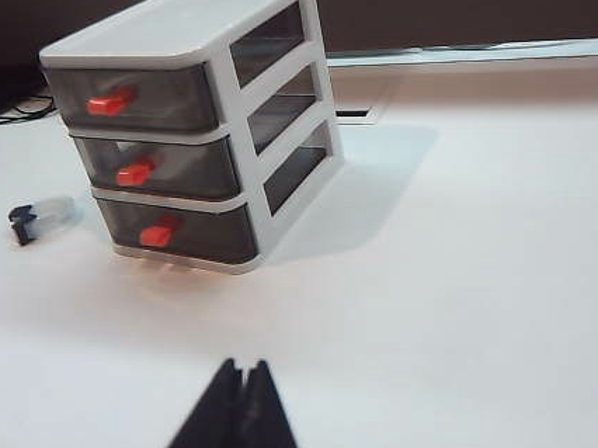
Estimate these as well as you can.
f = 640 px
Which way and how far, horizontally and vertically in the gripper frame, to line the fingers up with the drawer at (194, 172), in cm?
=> The gripper should go 6.8 cm left and 14.6 cm down.
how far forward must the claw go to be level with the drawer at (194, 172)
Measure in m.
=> 0.268 m along the approach axis.
